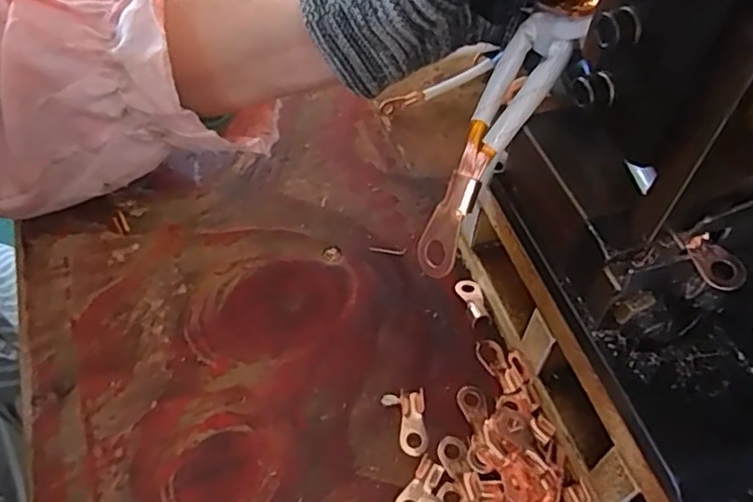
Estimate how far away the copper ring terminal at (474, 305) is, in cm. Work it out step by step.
Edge pixels: (462, 279), (484, 320)
Real size ≈ 2.2 cm
Apparent size = sqrt((484 - 462)^2 + (320 - 279)^2) = 47 px
Focal length ≈ 630 px
Distance = focal length * real size / apparent size = 630 * 2.2 / 47 = 29.5 cm
